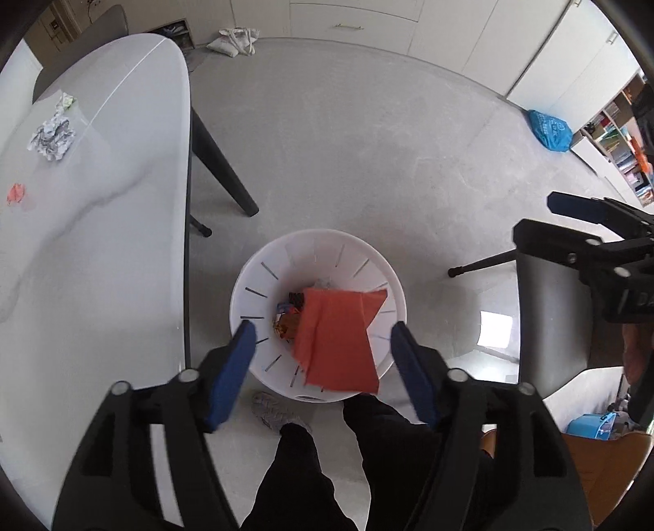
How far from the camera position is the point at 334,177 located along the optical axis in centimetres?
97.6

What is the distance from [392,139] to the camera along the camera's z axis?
103.5 centimetres

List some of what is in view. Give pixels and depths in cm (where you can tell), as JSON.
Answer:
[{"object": "white table", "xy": [123, 204], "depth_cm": 13.7}, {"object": "chair", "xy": [552, 311]}, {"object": "black table leg", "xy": [223, 163], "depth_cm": 58.4}, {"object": "orange scrap", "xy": [16, 193]}, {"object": "white slotted bin", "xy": [254, 282], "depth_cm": 39.4}, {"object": "white bag", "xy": [237, 41]}]

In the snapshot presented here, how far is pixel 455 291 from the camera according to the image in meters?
0.897

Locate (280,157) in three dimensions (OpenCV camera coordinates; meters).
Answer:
(-0.176, -0.458, 0.990)

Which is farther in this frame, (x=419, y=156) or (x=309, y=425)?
(x=419, y=156)

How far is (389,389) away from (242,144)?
3.865 feet

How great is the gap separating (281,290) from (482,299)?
2.783 feet

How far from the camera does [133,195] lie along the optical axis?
0.139 meters

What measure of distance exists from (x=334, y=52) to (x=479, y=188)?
122.5 cm

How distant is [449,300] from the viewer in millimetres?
888

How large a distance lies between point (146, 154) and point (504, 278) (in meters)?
1.241

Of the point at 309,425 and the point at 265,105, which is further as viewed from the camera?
the point at 265,105

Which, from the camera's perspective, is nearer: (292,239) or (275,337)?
(292,239)

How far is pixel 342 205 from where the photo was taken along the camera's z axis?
95.0 centimetres

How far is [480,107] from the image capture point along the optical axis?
1.147 metres

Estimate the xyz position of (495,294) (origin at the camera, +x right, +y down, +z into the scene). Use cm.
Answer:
(75.4, 12.7, 90.3)

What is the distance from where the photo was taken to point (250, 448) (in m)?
0.731
